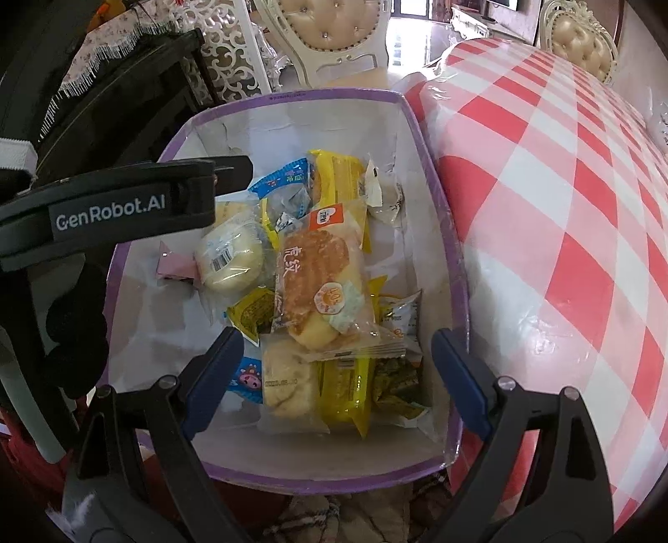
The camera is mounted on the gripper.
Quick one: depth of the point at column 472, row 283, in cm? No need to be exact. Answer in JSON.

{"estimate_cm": 12}

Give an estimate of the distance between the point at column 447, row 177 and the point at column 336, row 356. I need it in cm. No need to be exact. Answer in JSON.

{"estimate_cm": 14}

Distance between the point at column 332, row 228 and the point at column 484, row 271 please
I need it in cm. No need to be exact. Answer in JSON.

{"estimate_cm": 10}

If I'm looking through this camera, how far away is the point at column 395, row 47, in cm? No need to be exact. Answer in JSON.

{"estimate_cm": 216}

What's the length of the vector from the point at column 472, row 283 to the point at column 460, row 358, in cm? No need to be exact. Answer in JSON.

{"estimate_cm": 5}

